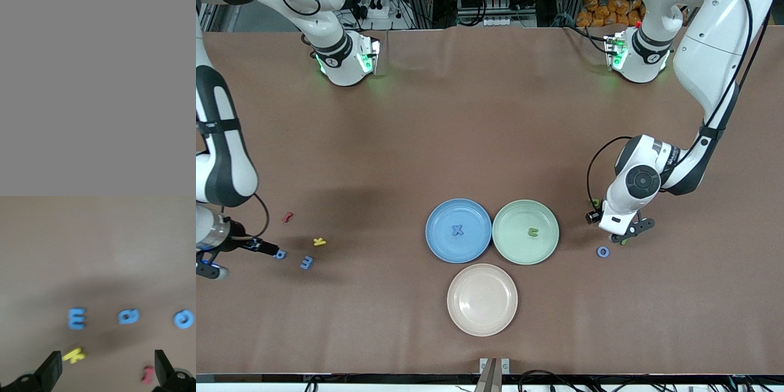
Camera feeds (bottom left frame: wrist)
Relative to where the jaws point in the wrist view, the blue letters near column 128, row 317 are 0.007 m up.
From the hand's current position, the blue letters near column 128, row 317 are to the right.
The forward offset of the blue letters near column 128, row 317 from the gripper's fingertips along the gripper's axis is 0.117 m.
